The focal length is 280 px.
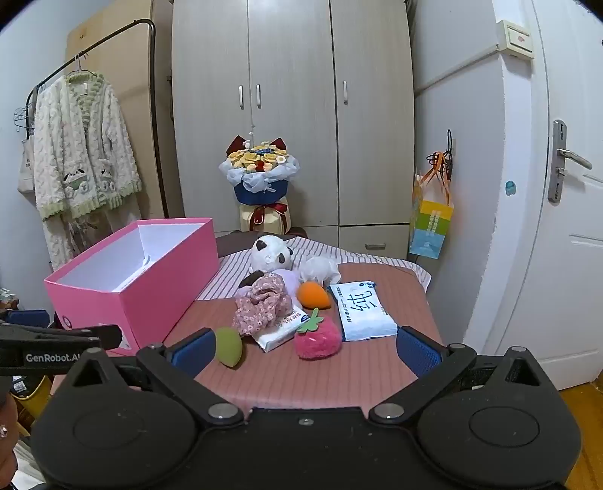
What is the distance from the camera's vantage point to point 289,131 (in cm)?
107.1

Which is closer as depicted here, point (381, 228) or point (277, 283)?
point (277, 283)

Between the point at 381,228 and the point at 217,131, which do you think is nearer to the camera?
the point at 217,131

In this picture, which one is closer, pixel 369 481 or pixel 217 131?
pixel 369 481

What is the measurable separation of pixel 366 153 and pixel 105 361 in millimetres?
1213

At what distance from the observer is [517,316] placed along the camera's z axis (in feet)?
2.20

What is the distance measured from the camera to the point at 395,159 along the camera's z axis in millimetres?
1125

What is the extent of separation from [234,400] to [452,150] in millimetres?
931

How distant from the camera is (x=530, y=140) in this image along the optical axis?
466 millimetres

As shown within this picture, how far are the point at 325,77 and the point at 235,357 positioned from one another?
3.645 feet

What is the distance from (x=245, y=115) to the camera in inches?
40.68

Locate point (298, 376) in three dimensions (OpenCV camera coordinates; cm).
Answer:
(-0.8, 12.9, 31.7)

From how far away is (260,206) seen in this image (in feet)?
3.28

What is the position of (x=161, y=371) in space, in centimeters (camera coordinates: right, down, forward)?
(-4.3, 3.1, 7.2)

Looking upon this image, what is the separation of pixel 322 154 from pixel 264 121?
285 millimetres

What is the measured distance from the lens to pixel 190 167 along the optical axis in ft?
3.67

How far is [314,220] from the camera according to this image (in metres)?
1.25
